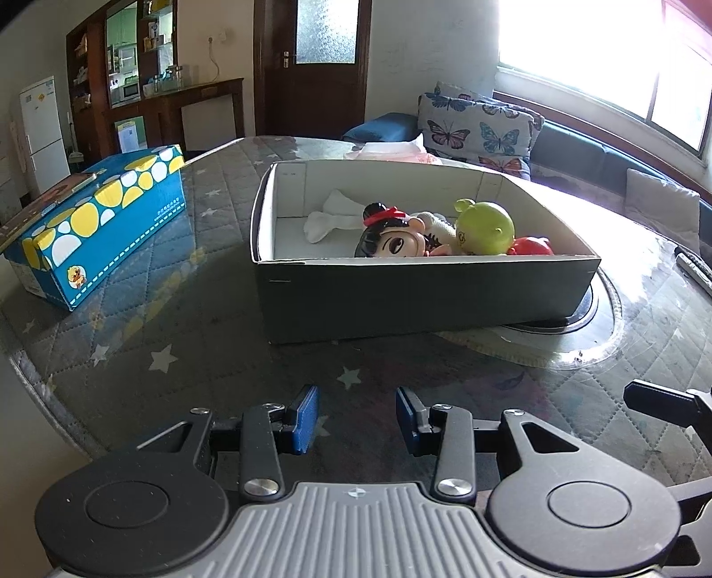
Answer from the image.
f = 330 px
Out of the spot at <221, 89> and the spot at <357, 34>, closest to the camera is the spot at <357, 34>.
The spot at <345, 232> lies at roughly 0.33 meters from the camera.
The direct distance between the spot at <560, 173> and the spot at <604, 202> works out to 0.33 meters.
Measured in 3D, the distance from the spot at <541, 244> to the spot at <148, 316> is 0.34 meters.
For the spot at <541, 244> versus the spot at <604, 202>, the deeper object is the spot at <604, 202>.
Taking depth into account, the spot at <345, 232> and the spot at <357, 34> are 2.07 meters apart.
